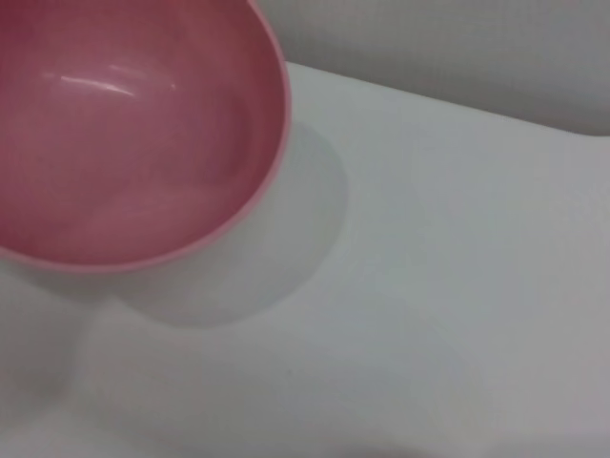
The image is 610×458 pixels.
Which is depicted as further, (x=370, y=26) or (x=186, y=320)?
(x=370, y=26)

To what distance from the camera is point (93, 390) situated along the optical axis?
27.3 cm

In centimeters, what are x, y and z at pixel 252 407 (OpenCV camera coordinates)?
(-2.7, 8.2, 26.8)

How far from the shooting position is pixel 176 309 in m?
0.30

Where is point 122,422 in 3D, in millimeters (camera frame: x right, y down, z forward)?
(-86, 87, 264)

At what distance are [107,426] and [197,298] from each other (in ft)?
0.24

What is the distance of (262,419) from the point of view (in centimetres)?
26.4

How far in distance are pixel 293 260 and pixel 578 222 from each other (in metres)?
0.17

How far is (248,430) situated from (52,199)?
0.16 m

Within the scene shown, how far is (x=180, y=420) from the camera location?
0.868 feet

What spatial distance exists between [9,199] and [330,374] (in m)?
0.19

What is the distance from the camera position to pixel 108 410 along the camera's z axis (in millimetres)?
268

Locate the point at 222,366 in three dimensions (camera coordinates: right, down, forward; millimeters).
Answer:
(-43, 66, 281)

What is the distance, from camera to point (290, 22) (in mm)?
431

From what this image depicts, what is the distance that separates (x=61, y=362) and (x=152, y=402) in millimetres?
52

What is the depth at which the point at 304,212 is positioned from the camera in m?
0.34

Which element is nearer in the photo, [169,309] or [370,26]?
[169,309]

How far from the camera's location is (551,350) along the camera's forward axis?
28.5cm

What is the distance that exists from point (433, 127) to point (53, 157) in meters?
0.24

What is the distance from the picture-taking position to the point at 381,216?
0.34 metres
